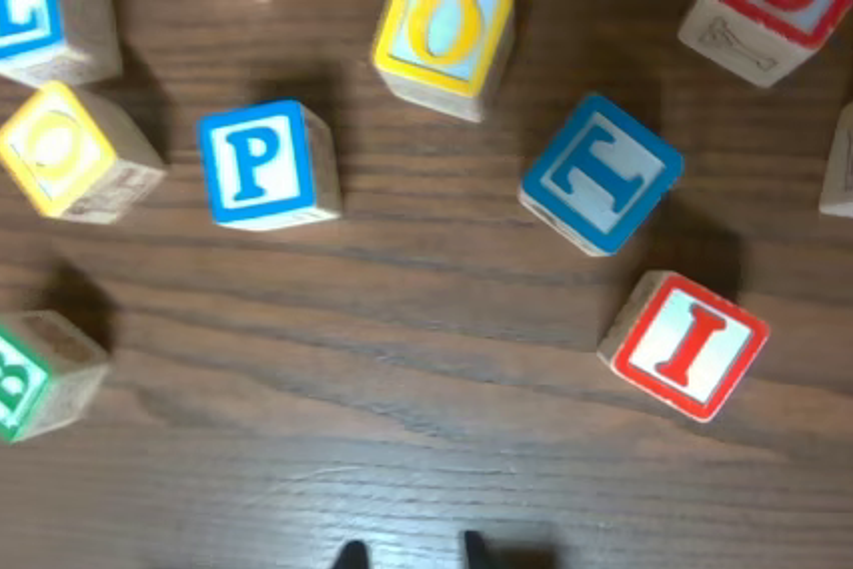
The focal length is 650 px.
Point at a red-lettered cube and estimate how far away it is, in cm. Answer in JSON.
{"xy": [681, 343], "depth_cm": 16.5}
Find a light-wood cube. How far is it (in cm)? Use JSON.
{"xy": [81, 161], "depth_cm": 18.7}
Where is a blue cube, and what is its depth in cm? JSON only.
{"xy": [265, 141], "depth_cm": 17.7}
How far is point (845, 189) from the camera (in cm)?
16.8
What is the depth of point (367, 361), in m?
0.21
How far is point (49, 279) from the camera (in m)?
0.23
